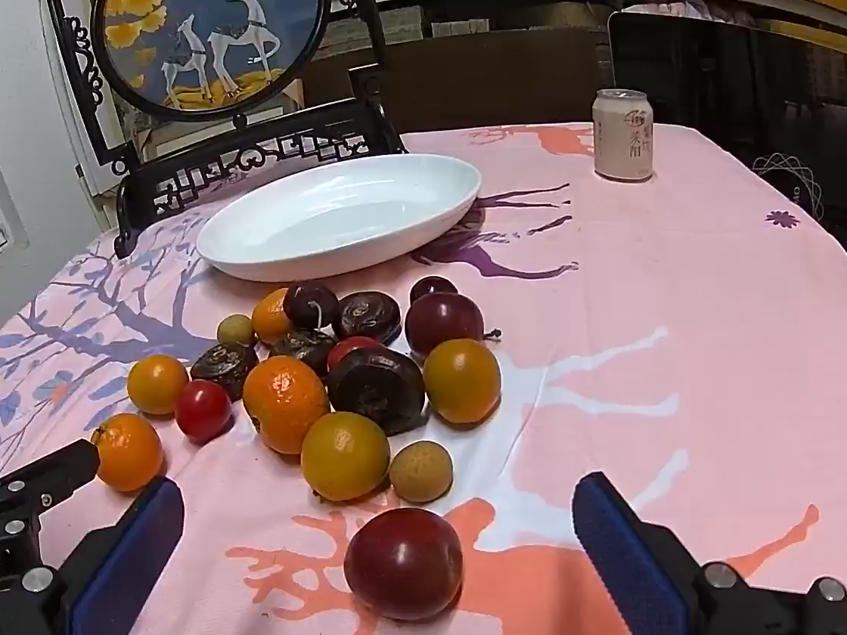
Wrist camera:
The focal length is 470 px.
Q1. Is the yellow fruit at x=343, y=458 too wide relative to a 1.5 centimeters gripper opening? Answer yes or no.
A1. yes

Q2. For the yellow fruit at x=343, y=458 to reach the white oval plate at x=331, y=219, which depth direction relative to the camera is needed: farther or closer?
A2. farther

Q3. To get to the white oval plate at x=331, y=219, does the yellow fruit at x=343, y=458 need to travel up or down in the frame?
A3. up

